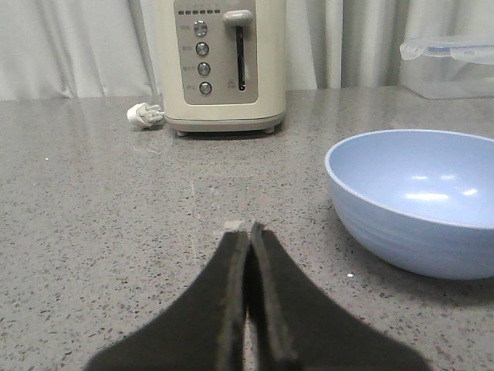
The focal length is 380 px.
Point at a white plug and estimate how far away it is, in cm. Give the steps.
Pixel: (144, 115)
Edges: (139, 103), (151, 126)
Apparent span = √((151 − 139)² + (126 − 103)²) = 26 px
True span ≈ 3.2 cm
Distance from the camera = focal length × true span ÷ apparent span = 380 × 3.2 ÷ 26 = 46.8 cm
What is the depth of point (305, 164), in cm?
37.5
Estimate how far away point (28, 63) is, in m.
0.661
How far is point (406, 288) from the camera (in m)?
0.214
